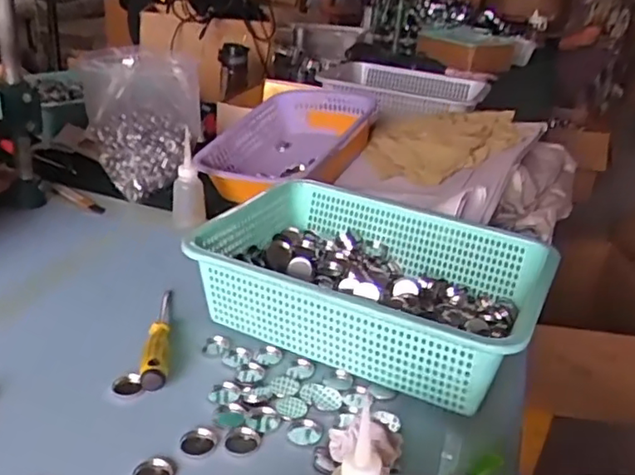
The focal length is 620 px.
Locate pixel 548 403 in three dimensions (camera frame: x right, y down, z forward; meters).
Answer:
(0.464, 0.334, 1.246)

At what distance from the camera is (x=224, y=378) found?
69.5 cm

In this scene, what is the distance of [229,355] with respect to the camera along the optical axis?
0.737 meters

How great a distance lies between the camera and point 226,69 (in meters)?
1.664

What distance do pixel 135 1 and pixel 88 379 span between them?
2.133 m

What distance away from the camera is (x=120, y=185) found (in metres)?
1.160

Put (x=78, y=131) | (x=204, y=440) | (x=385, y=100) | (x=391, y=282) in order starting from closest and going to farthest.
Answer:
(x=204, y=440) → (x=391, y=282) → (x=78, y=131) → (x=385, y=100)

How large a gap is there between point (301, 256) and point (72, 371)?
453 mm

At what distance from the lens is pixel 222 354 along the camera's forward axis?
0.740 meters

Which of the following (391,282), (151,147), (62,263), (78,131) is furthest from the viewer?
(78,131)

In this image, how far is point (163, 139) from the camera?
1164mm

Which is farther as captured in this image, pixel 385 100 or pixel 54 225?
pixel 385 100

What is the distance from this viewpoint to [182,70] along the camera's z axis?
1.172 meters

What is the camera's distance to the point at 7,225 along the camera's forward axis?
3.430 feet

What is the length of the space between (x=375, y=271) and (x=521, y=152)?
1.464 ft

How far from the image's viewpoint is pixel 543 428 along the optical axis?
1.344 metres

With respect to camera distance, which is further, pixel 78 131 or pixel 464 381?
pixel 78 131

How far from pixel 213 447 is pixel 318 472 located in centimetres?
10.7

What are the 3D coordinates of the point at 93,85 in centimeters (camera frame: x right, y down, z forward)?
(-41.3, -28.1, 114.1)

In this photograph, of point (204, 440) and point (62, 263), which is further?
point (62, 263)

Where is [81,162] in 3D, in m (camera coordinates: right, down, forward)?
(-0.486, -0.155, 1.278)

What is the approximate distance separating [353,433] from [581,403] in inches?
33.98

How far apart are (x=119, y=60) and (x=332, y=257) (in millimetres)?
625
